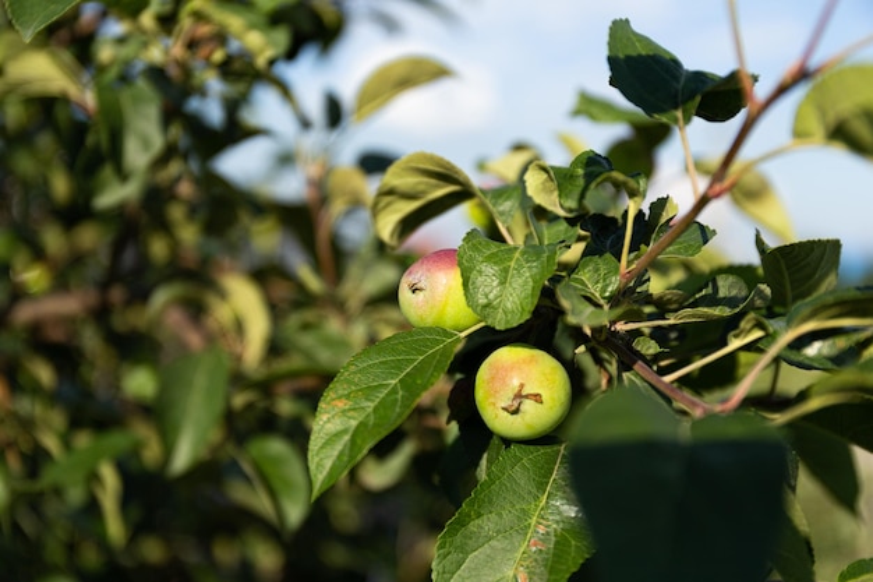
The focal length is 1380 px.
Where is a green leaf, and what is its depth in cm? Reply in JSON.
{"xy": [374, 398], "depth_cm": 56.6}
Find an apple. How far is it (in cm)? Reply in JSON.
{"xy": [522, 392], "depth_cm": 56.6}
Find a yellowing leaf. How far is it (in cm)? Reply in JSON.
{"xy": [248, 317], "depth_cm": 106.9}
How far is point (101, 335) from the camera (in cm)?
128.5
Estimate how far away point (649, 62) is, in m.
0.61
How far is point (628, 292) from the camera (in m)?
0.60
